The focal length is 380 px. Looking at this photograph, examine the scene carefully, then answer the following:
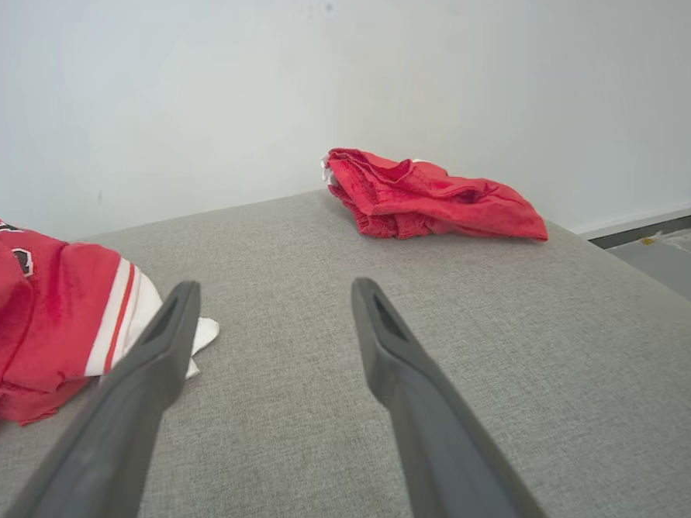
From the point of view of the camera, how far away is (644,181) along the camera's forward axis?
2.859 ft

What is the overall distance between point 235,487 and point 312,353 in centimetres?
8.8

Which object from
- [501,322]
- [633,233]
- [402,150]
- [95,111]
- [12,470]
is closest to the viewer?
[12,470]

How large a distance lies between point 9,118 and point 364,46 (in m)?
0.508

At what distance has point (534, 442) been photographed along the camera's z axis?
0.191 meters

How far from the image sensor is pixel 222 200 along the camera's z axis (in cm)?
60.0

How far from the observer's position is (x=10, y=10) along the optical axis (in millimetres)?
411

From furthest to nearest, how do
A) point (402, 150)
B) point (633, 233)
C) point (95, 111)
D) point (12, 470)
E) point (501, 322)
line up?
point (633, 233)
point (402, 150)
point (95, 111)
point (501, 322)
point (12, 470)

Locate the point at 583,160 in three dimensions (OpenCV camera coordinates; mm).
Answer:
(453, -187, 794)

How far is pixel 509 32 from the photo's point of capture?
0.637 meters

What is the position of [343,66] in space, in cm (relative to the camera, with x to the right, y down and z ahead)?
(-0.3, -28.5, 57.7)

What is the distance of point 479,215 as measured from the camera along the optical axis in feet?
1.076

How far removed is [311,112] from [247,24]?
146 millimetres

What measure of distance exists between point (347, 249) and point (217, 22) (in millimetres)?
389

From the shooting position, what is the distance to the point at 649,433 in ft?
0.654

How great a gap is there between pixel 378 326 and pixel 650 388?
21.3 centimetres

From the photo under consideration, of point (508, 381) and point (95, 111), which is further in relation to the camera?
point (95, 111)

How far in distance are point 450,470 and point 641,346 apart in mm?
248

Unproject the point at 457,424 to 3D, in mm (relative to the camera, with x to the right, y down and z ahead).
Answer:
(20, 30, 69)

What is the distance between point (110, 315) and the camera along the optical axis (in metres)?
0.208

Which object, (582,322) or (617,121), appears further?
(617,121)

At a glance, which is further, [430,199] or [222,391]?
[430,199]

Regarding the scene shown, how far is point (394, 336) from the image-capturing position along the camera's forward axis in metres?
0.090
